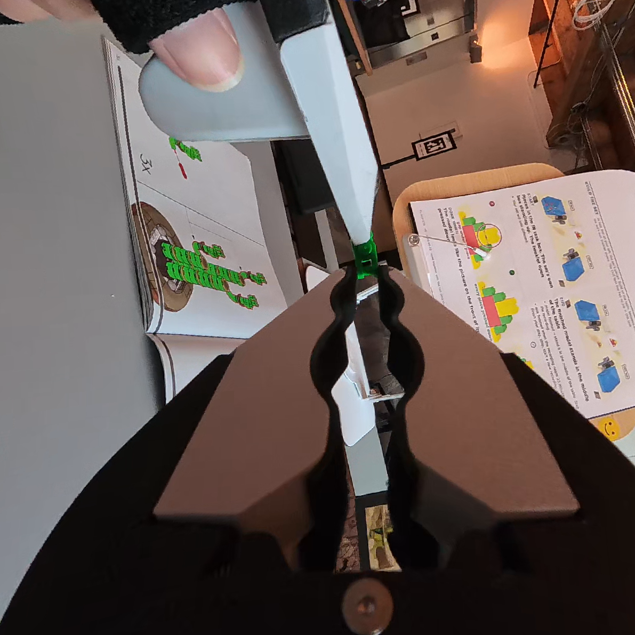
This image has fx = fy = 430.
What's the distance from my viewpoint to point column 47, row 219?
Approx. 22.1 cm
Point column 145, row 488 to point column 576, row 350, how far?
Approx. 50.1 cm
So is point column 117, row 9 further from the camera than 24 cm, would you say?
Nope
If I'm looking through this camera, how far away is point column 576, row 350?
Approx. 45.5 cm
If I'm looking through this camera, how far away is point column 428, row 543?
Approx. 27.6 cm
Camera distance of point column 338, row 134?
Approx. 12.1 cm
